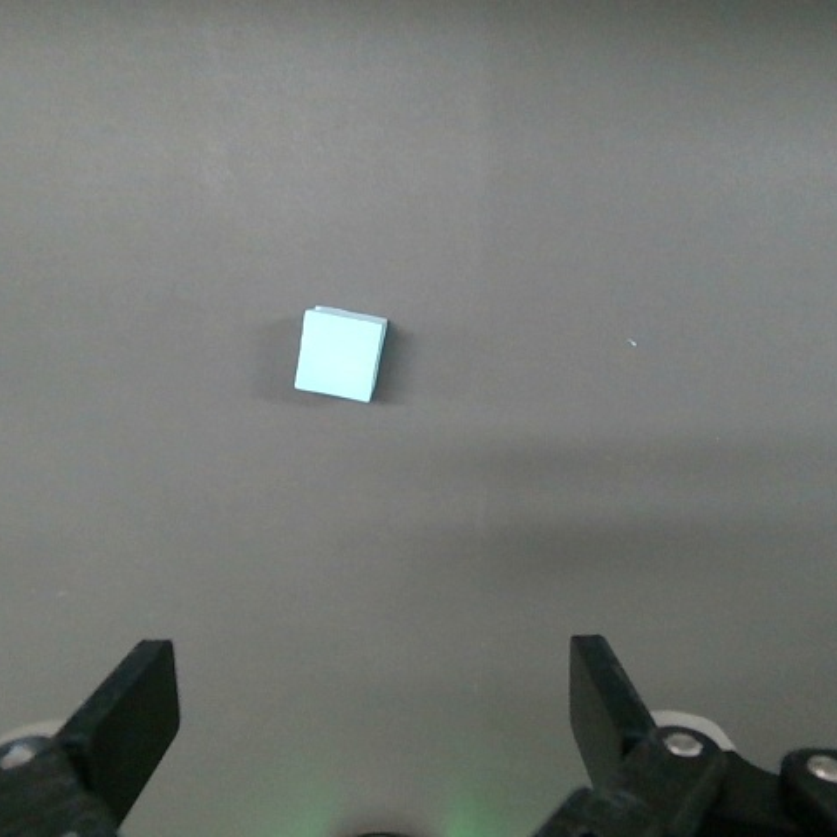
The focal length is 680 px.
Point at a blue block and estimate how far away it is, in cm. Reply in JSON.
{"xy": [340, 340], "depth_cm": 49.8}
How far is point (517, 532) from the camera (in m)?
0.595
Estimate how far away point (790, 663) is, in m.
0.624
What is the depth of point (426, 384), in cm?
56.7
